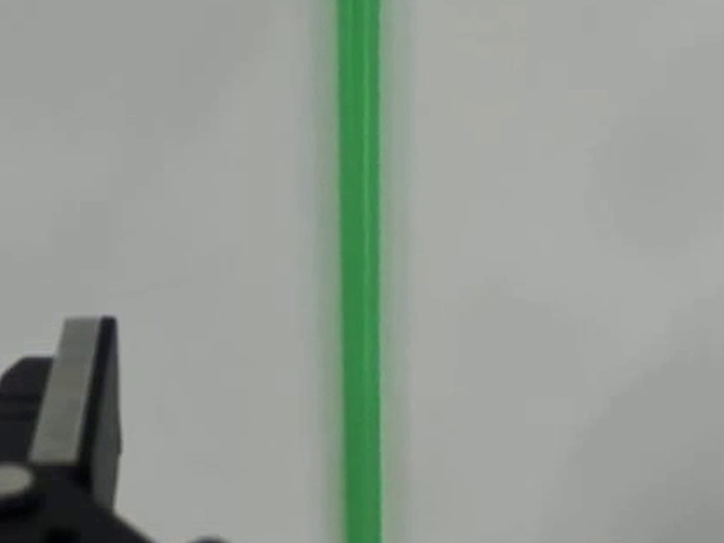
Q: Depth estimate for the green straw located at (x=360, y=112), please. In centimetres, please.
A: 23.2 centimetres, roughly.
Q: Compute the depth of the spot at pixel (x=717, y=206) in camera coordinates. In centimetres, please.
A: Looks like 24.3 centimetres.
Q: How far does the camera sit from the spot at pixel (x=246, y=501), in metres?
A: About 0.266 metres from the camera.
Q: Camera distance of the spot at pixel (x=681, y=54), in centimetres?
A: Roughly 23.0 centimetres from the viewpoint.
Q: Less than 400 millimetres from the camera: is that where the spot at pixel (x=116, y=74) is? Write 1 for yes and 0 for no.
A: 1
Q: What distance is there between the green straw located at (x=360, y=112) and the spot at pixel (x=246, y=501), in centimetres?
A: It comes to 9.2 centimetres.
